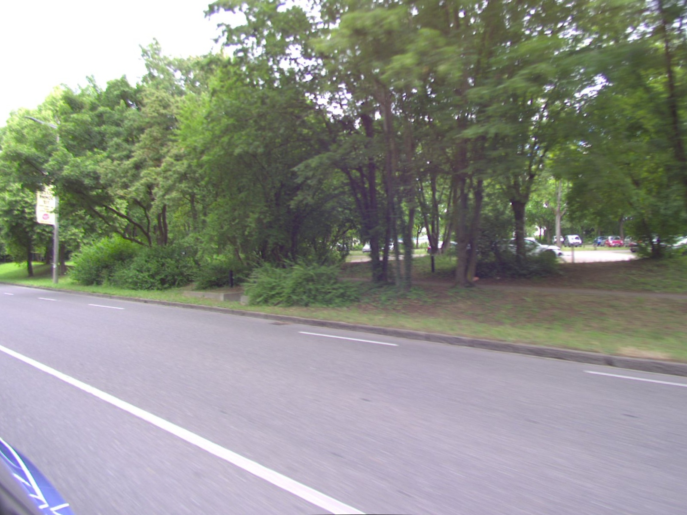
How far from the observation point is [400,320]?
11.1 metres

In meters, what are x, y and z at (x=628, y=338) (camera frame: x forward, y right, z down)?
(7.79, 5.35, 1.48)

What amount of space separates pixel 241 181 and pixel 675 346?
42.3 feet

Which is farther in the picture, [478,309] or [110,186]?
[110,186]

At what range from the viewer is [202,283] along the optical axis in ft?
69.2

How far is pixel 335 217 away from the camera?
1767 cm

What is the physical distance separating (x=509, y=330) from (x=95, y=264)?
29.0 m

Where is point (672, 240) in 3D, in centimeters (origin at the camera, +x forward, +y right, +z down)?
(1724, 1376, -68)

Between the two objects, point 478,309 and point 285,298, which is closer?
point 478,309

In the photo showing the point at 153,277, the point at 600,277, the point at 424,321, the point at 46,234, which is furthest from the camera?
the point at 46,234

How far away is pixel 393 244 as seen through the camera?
605 inches

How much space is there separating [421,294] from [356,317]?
266 cm

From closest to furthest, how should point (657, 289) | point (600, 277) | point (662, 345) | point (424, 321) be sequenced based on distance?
point (662, 345) < point (424, 321) < point (657, 289) < point (600, 277)

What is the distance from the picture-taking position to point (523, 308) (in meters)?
10.7

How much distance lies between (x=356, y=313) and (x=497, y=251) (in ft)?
31.6

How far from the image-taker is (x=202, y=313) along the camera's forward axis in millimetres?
14942

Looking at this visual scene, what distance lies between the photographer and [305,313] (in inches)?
506

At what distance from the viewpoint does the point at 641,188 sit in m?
16.9

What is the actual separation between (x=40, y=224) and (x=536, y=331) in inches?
1342

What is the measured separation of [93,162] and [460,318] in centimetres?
2079

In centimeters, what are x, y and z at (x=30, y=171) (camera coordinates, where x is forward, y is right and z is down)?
(2367, -1664, -447)

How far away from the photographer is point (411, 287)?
13.4 meters

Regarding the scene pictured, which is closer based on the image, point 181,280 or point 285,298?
point 285,298
